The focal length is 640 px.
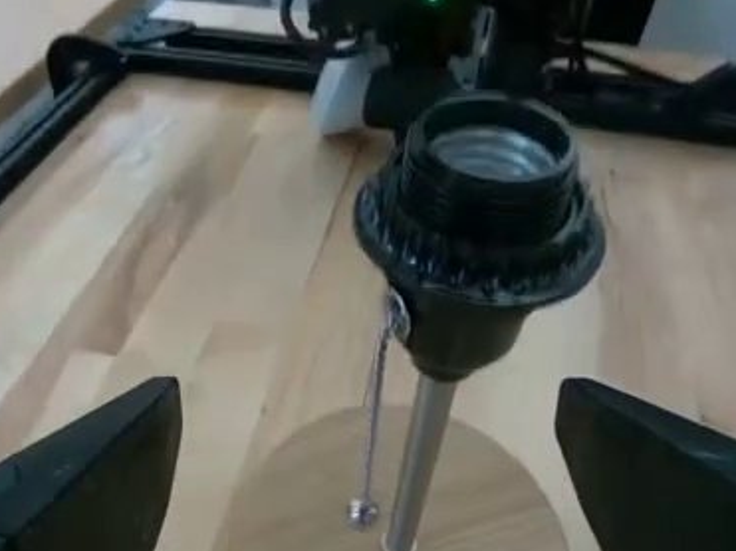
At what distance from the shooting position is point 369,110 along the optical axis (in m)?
0.426

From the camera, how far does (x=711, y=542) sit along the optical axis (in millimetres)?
74

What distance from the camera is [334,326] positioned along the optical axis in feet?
1.289

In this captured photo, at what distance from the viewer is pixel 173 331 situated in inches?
14.91

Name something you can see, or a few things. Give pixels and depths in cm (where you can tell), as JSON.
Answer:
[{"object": "pull chain", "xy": [371, 425]}, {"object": "black socket", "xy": [485, 209], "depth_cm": 12.0}]

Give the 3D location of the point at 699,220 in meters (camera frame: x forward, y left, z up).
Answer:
(0.495, -0.243, 0.040)

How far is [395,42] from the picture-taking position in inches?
16.32

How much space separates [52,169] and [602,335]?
0.422 meters

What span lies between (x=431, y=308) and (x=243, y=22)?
641mm

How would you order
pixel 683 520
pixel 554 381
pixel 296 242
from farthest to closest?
pixel 296 242
pixel 554 381
pixel 683 520

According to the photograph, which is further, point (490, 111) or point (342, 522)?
point (342, 522)

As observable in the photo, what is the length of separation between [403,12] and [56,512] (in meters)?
0.375

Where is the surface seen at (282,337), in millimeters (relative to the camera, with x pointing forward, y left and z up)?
(383, 52, -38)

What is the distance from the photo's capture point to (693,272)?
1.482 feet

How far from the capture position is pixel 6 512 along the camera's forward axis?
5.9 centimetres

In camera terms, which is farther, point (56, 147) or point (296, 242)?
point (56, 147)

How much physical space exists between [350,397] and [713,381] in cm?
20.9

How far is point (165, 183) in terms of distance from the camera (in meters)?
0.488
